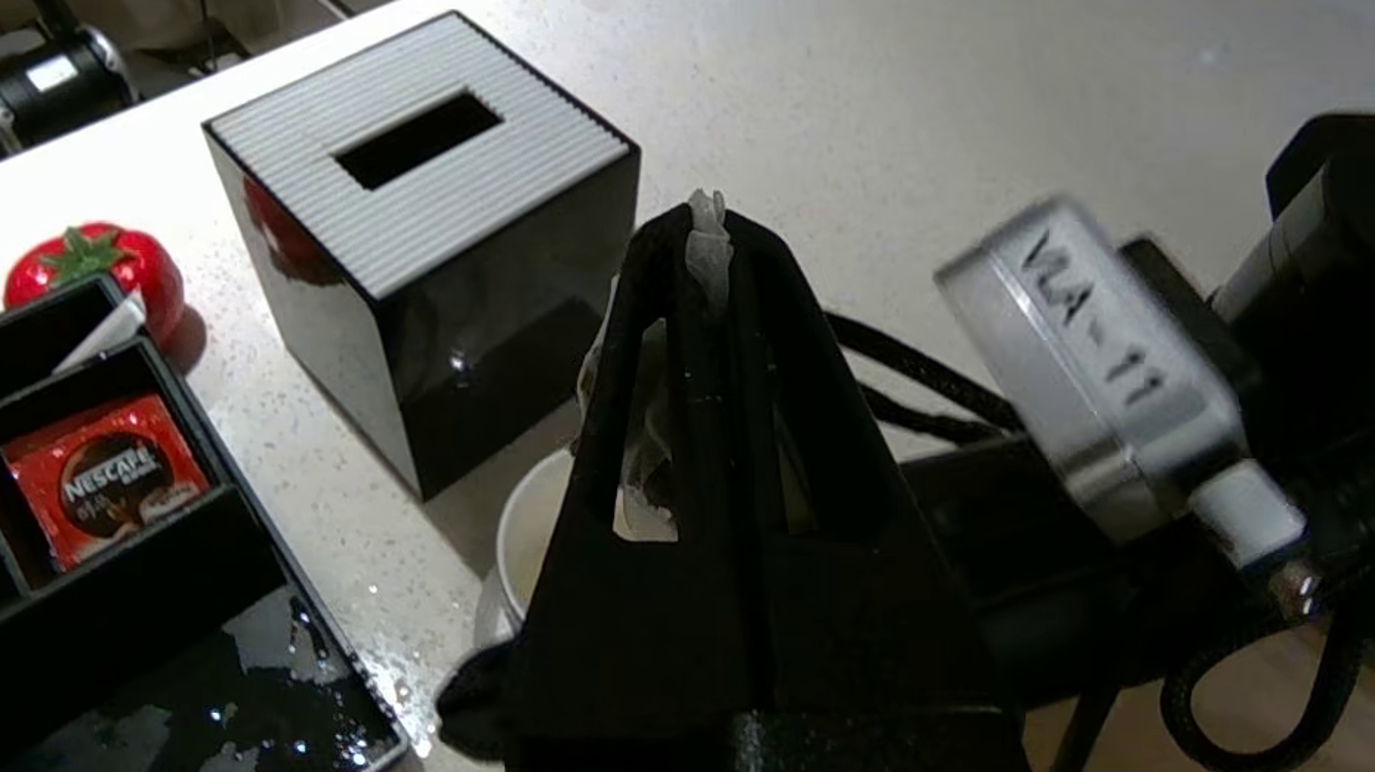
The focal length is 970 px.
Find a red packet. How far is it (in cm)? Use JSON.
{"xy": [107, 471], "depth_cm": 40.8}
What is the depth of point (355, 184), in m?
0.386
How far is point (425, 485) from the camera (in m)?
0.452
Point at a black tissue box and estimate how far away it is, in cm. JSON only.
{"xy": [428, 179], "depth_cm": 38.7}
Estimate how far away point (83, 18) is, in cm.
171.8
